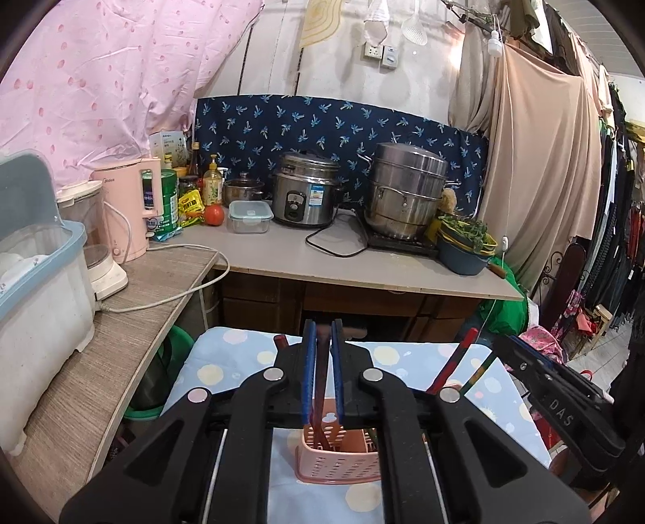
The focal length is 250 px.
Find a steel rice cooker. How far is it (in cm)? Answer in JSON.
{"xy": [306, 194], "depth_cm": 83.5}
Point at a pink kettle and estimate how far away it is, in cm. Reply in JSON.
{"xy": [129, 210], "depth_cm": 45.2}
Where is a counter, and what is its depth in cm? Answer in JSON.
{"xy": [306, 258], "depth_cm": 71.2}
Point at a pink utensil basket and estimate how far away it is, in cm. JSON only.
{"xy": [338, 460], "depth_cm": 17.7}
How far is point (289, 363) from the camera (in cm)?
8.6
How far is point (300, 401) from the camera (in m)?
0.066
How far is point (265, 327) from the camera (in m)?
0.868
